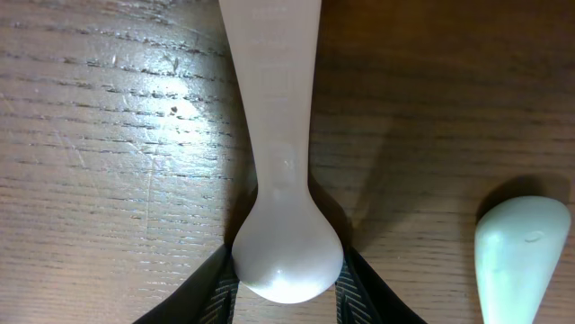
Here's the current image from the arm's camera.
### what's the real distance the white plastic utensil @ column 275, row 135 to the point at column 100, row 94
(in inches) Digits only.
1.5

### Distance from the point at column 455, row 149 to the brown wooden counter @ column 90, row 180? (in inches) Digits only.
3.7

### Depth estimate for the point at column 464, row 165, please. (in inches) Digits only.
2.8

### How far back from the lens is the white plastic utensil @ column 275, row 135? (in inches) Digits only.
2.6

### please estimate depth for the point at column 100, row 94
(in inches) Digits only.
2.5

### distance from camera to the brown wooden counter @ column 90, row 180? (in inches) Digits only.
3.1

